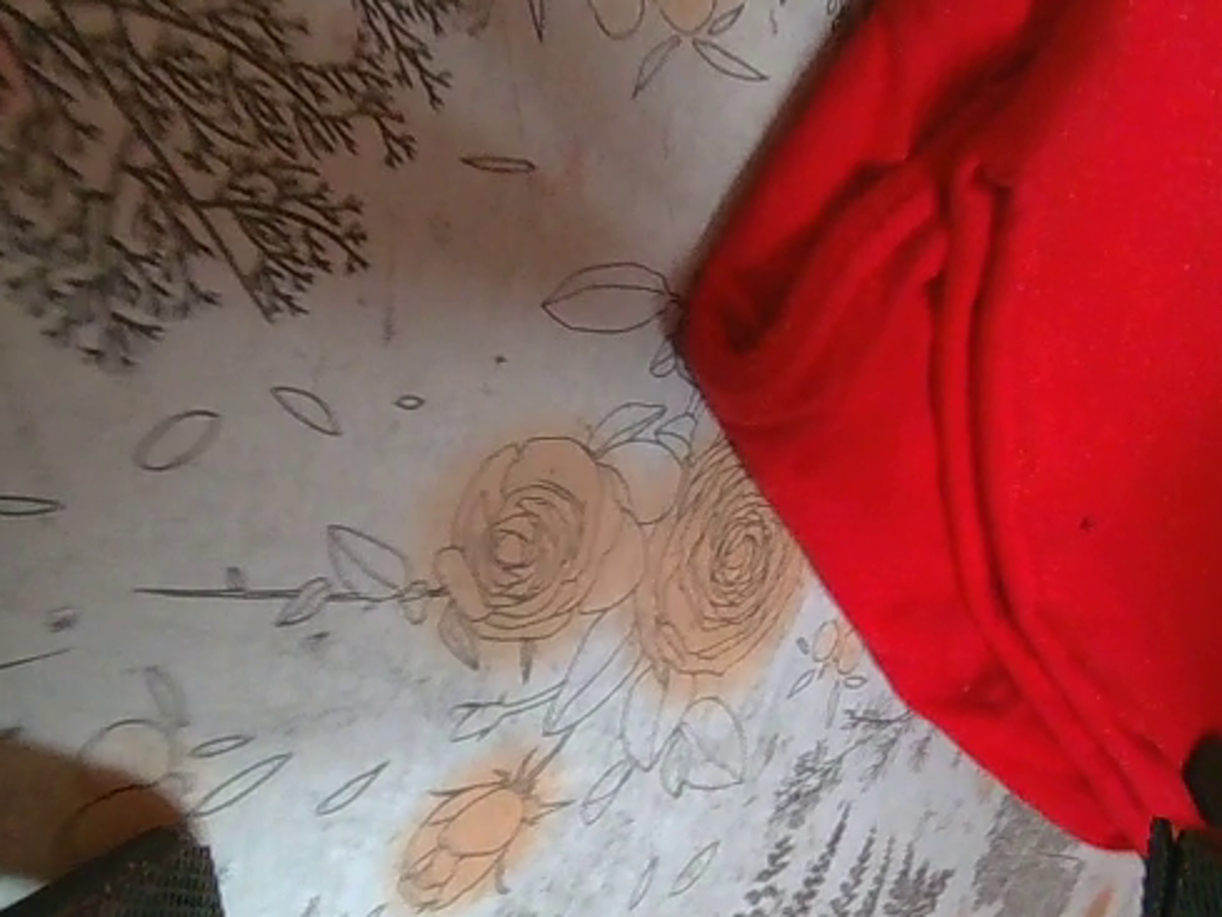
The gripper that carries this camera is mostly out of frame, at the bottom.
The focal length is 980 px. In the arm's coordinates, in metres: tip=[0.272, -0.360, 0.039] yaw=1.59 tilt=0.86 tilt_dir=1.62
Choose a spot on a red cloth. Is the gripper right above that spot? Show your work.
Red cloth: at (990, 416)
Where the gripper would land: (452, 731)
Error right in the picture: about 0.086 m
Error up in the picture: about 0.022 m
Picture right, in the arm's axes = (cos(yaw), sin(yaw)) = (cos(1.59), sin(1.59)) = (-0.019, 1.000)
Picture up, in the arm's axes = (-sin(yaw), cos(yaw)) = (-1.000, -0.019)
Move = error right * picture right + error up * picture up = 0.086 * (-0.019, 1.000) + 0.022 * (-1.000, -0.019) = (-0.024, 0.086) m
New position = tip + move = (0.272, -0.360) + (-0.024, 0.086) = (0.248, -0.274) m
Distance to move = sqrt((-0.024)^2 + 0.086^2) = 0.089 m
Lined up (within 0.02 m)? 0.089 >= 0.02, so no
